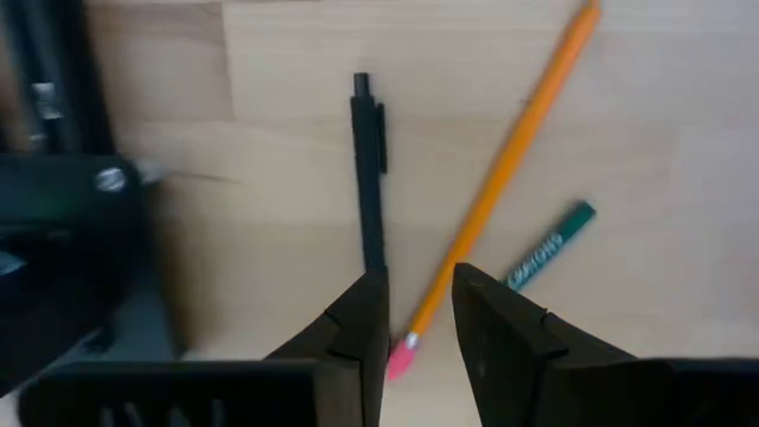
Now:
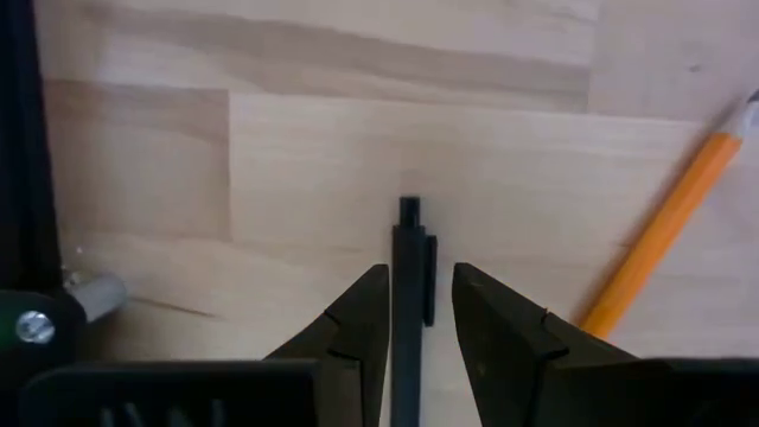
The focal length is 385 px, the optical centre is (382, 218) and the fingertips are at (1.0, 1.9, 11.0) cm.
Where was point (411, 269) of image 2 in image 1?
[366, 128]
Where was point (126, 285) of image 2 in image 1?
[165, 162]
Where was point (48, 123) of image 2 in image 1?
[91, 38]
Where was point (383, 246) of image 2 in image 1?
[346, 113]
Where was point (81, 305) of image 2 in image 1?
[137, 172]
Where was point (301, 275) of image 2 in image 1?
[291, 143]
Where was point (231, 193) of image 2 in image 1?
[231, 83]
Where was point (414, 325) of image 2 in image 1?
[373, 177]
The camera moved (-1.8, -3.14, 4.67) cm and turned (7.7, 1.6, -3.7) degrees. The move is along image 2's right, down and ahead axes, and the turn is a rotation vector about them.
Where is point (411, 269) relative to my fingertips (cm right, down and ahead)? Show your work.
Same point in image 1: (366, 128)
Lens distortion: small
Corrected for the turn = (366, 128) rotated by (-7.7, -1.6, 3.7) degrees = (360, 180)
Disparity in y = 180 − 269 = -89 px
Pixels from centre = 180 − 218 = -38 px
Depth = (focal length × move down − pixels from centre × move ahead) ÷ disparity = (385 × (-3.14) − (-38) × 4.67) ÷ (-89) = (-1208.9 − (-177.46)) ÷ (-89) = -1031.44 ÷ (-89) = 11.6 cm
Right of the camera = (x − centre x) × depth ÷ focal length = (411 − 382) × 11.6 ÷ 385 = 0.9 cm
Down from the camera = (y − centre y) × depth ÷ focal length = (269 − 218) × 11.6 ÷ 385 = 1.5 cm
From the fingertips = (right, down, depth) − fingertips = (0.9, 1.5, 11.6) − (1.0, 1.9, 11.0) = (-0.1, -0.4, 0.6) cm
Would the fingertips close on that exact spot? maybe
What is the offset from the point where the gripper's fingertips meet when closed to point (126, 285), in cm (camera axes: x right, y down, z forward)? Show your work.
Same point in image 1: (165, 162)
Lens distortion: small
Corrected for the turn = (165, 162) rotated by (-7.7, -1.6, 3.7) degrees = (156, 199)
Disparity in y = 199 − 285 = -86 px
Pixels from centre = 199 − 218 = -19 px
Depth = (focal length × move down − pixels from centre × move ahead) ÷ disparity = (385 × (-3.14) − (-19) × 4.67) ÷ (-86) = (-1208.9 − (-88.73)) ÷ (-86) = -1120.17 ÷ (-86) = 13.0 cm
Right of the camera ≈ -8.8 cm
Down from the camera ≈ 2.3 cm
From the fingertips = (right, down, depth) − fingertips = (-8.8, 2.3, 13.0) − (1.0, 1.9, 11.0) = (-9.8, 0.4, 2.0) cm
Would the fingertips close on that exact spot? no
